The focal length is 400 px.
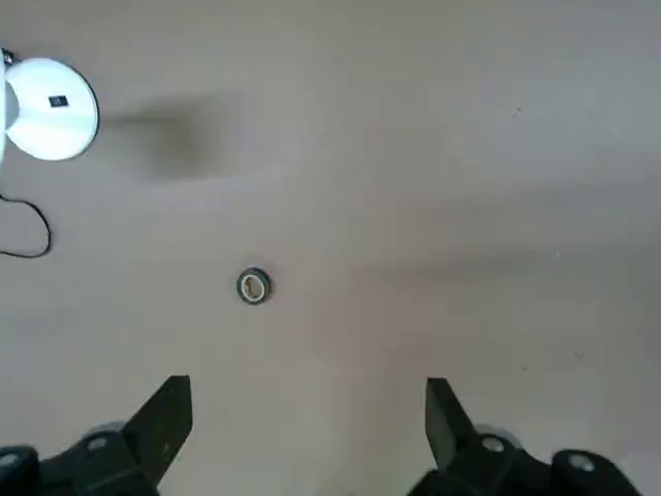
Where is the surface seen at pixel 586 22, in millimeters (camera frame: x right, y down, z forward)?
(342, -312, 536)

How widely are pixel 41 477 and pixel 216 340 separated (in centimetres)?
56.1

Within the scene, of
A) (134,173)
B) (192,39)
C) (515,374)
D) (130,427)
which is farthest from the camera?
(515,374)

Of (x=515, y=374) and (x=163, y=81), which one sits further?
(x=515, y=374)

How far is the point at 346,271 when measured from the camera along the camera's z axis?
610 mm

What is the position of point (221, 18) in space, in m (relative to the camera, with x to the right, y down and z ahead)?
(-0.152, -0.324, 0.546)

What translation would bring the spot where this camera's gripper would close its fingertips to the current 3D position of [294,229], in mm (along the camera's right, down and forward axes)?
(-48, -86, 444)

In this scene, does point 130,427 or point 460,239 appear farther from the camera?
point 460,239

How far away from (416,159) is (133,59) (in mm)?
425

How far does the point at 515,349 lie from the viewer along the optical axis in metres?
0.627

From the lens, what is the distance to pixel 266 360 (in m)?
0.640

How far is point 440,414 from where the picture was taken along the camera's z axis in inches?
4.66

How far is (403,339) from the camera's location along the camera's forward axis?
628 millimetres

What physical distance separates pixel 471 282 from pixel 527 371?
17.6 centimetres

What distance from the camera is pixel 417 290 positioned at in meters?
0.613

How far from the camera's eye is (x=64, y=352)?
648 mm

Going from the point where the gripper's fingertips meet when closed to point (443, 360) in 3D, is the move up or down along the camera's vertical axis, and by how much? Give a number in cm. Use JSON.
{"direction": "down", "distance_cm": 11.8}

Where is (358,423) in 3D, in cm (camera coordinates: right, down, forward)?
(4.4, 27.9, 65.8)

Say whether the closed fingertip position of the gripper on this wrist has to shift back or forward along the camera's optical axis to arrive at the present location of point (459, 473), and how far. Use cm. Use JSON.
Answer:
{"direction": "back", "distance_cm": 7.2}

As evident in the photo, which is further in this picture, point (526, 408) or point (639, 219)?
point (526, 408)

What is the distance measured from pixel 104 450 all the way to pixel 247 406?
0.605 m

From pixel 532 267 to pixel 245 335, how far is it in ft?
1.489

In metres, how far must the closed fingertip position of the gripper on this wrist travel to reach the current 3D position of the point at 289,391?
0.527

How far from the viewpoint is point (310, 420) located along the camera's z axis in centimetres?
65.9

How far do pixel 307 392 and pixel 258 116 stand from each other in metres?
0.433

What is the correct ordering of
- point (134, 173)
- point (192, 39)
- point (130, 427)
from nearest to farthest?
point (130, 427) < point (192, 39) < point (134, 173)

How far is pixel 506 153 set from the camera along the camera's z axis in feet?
1.874
